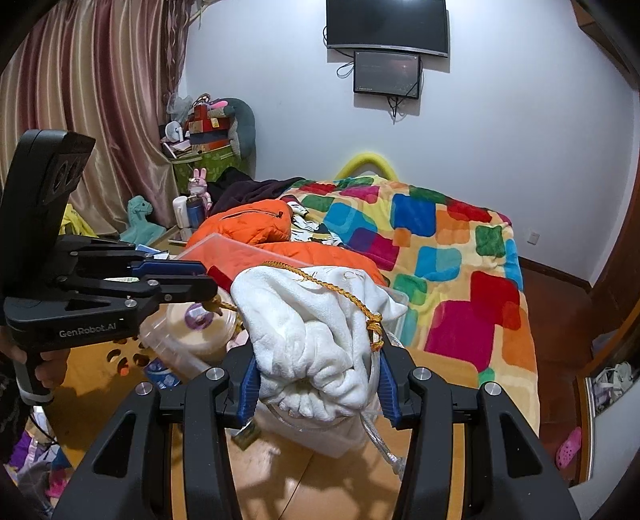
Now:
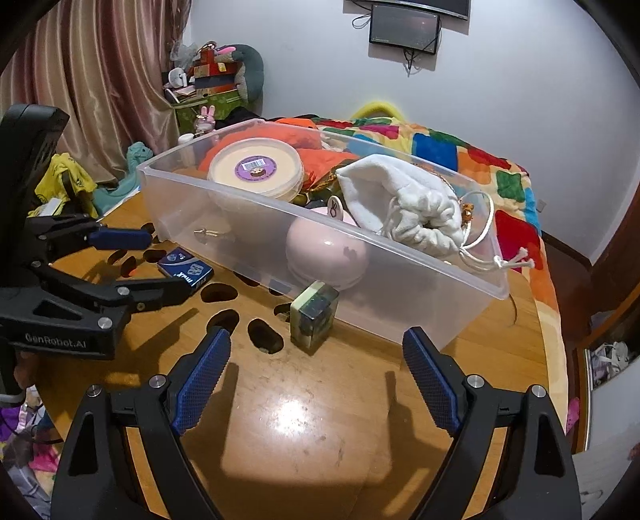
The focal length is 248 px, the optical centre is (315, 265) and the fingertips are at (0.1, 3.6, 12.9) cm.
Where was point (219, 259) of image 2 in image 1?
[185, 370]
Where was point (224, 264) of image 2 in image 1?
[188, 376]
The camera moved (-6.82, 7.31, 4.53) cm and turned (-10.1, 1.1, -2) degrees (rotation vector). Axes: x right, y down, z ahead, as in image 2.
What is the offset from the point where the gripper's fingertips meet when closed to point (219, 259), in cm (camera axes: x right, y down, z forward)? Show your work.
Match in image 1: (185, 370)
Lens distortion: too large to triangulate
Estimated depth ≈ 17.8 cm
Right of the camera ≈ -7.3 cm
Down from the camera ≈ -0.5 cm
From the fingertips = (right, down, depth) − fingertips = (-7.3, -0.5, 17.8) − (0.1, 3.6, 12.9) = (-7.4, -4.1, 4.9) cm
Would closing now pinch that exact spot? no
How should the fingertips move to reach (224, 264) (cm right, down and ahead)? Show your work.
Match in image 1: (188, 376)
Lens distortion: too large to triangulate
Estimated depth ≈ 18.0 cm
Right of the camera ≈ -6.9 cm
Down from the camera ≈ -0.1 cm
From the fingertips = (right, down, depth) − fingertips = (-6.9, -0.1, 18.0) − (0.1, 3.6, 12.9) = (-7.0, -3.7, 5.1) cm
Would closing now pinch that exact spot? no
